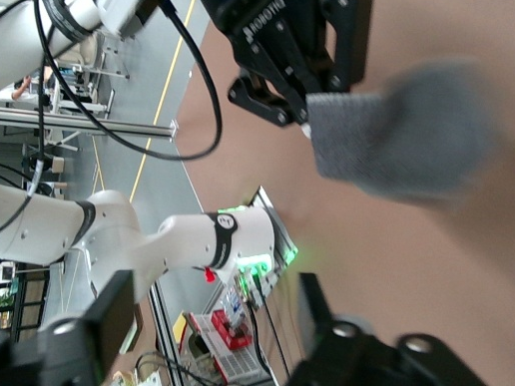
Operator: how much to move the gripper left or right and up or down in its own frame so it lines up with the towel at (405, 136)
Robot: 12.8 centimeters to the right / 5.5 centimeters up
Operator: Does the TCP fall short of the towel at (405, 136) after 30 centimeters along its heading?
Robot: No
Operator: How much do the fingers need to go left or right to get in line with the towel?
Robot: 12.8 centimeters to the right
